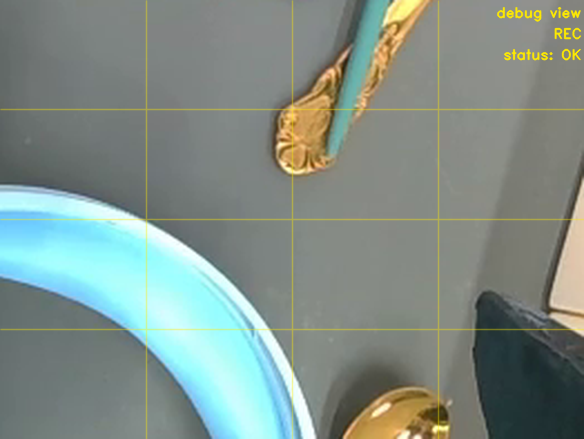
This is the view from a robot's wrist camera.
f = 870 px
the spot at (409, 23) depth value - 320 millimetres
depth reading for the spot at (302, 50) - 306 millimetres
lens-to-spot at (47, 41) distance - 272 millimetres
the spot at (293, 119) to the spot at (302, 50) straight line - 25 millimetres
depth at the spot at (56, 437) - 277 millimetres
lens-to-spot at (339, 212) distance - 314 millimetres
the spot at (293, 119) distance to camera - 303 millimetres
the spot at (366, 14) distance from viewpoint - 308 millimetres
